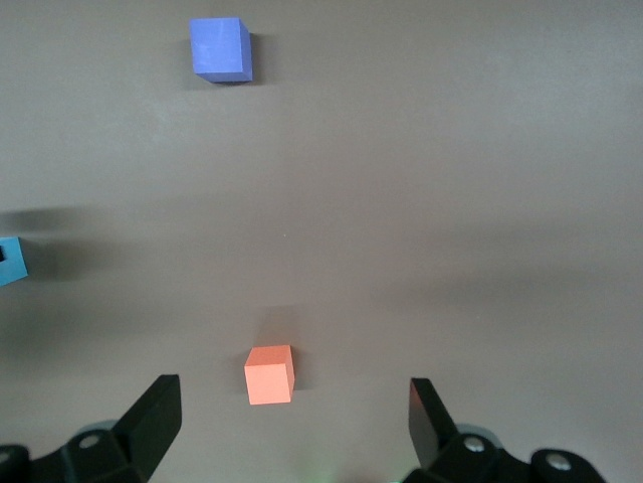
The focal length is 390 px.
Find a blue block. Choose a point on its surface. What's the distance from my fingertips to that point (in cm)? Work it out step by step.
Where the fingertips would meet: pixel (298, 384), depth ~ 16.4 cm
Blue block: pixel (12, 262), depth ~ 56.4 cm
Ahead = object depth - fingertip depth = 56.4 - 16.4 = 40.0 cm
Right of the fingertips ~ -44.6 cm
Down from the fingertips ~ -3.2 cm
Straight-line distance = sqrt(ahead**2 + right**2 + down**2) = sqrt(40.0**2 + (-44.6)**2 + (-3.2)**2) = 60.0 cm
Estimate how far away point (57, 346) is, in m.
0.62
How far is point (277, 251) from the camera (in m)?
0.58
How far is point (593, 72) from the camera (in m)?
0.51
